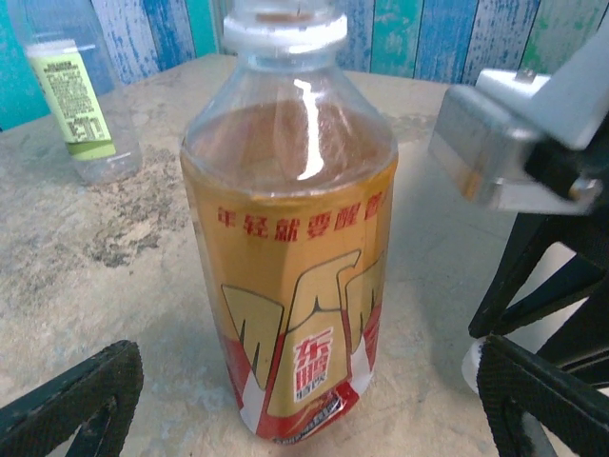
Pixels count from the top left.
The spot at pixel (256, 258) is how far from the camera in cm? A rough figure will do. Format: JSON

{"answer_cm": 10}

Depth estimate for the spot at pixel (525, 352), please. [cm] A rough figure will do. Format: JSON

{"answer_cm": 8}

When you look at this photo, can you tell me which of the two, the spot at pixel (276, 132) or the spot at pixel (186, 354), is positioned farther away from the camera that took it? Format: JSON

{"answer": "spot at pixel (186, 354)"}

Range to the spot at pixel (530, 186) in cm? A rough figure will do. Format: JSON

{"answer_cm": 9}

